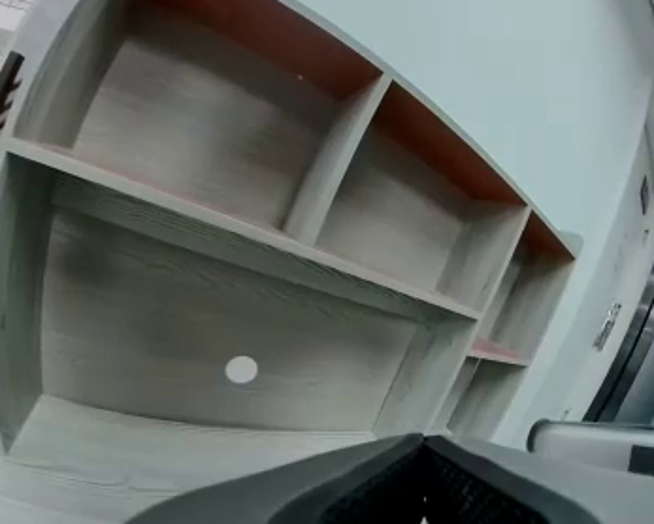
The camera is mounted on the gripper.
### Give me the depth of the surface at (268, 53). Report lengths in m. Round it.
0.34 m.

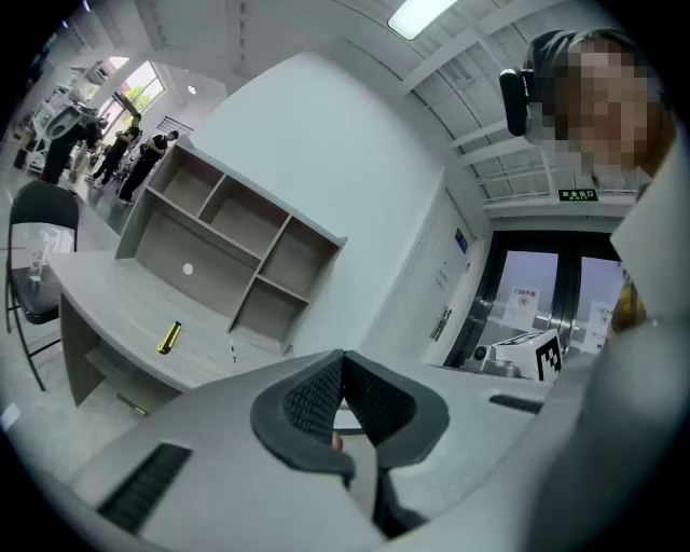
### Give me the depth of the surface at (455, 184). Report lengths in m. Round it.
1.18 m.

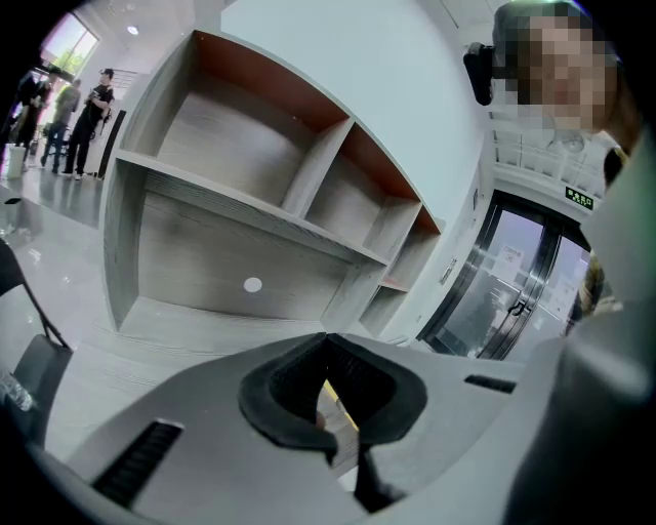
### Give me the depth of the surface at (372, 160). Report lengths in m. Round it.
0.33 m.

